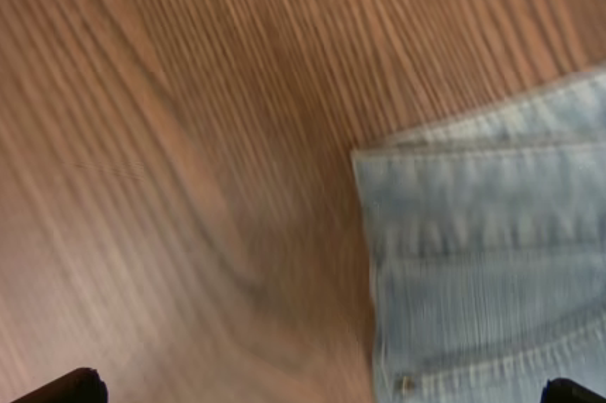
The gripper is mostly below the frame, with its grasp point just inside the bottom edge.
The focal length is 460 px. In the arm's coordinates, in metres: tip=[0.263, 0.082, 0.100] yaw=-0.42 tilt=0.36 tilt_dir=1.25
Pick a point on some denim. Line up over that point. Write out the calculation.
Denim: pixel (516, 193)
Going straight down, the gripper lands at: (332, 289)
Error right in the picture ≈ 0.077 m
Error up in the picture ≈ 0.043 m
Picture right, in the arm's axes = (cos(yaw), sin(yaw)) = (cos(-0.42), sin(-0.42)) = (0.913, -0.408)
Picture up, in the arm's axes = (-sin(yaw), cos(yaw)) = (0.408, 0.913)
Move = error right × picture right + error up × picture up = 0.077 × (0.913, -0.408) + 0.043 × (0.408, 0.913) = (0.088, 0.008) m
New position = tip + move = (0.263, 0.082) + (0.088, 0.008) = (0.351, 0.090) m
Distance to move = √(0.088² + 0.008²) = 0.088 m
Lined up before moving (within 0.02 m)? 0.088 ≥ 0.02, so no
